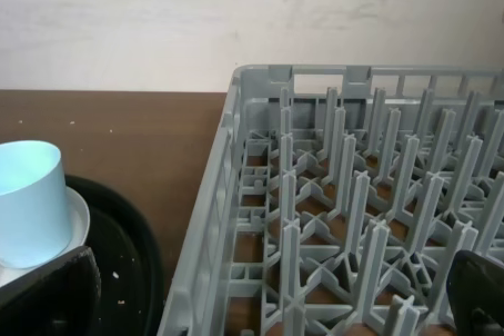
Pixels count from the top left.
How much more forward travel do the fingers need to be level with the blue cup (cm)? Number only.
13
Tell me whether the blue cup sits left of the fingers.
yes
